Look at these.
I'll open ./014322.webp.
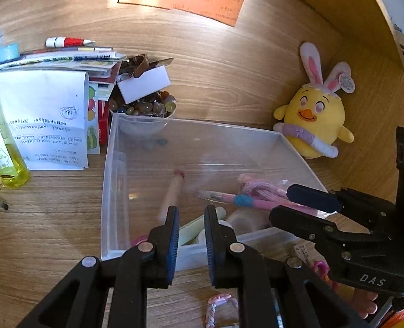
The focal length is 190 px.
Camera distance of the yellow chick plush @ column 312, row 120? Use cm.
34.6 centimetres

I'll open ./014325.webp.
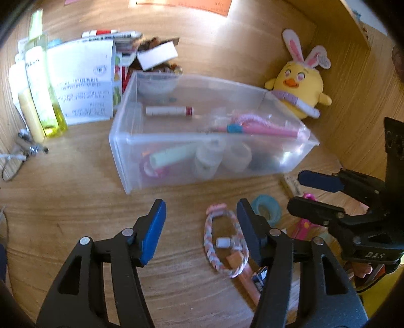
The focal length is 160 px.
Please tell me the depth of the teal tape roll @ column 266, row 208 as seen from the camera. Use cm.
16.7 centimetres

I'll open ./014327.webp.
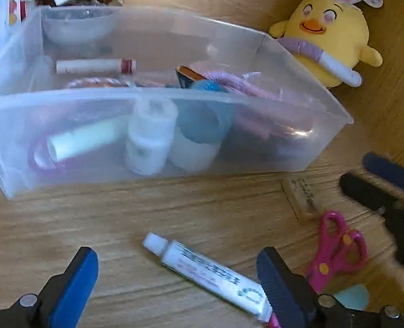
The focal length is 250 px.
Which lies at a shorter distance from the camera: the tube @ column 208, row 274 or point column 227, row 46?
the tube @ column 208, row 274

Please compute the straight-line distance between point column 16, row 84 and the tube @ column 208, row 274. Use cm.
17.5 centimetres

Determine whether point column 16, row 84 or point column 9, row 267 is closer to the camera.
point column 9, row 267

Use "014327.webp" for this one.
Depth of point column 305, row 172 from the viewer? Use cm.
23.1 centimetres

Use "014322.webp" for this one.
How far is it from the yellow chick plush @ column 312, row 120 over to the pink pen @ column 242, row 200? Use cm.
27.8 centimetres

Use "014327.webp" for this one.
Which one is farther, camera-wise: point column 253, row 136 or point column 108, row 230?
point column 253, row 136

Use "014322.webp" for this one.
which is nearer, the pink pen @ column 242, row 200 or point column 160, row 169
the pink pen @ column 242, row 200

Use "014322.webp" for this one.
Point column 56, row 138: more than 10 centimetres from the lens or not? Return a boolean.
true

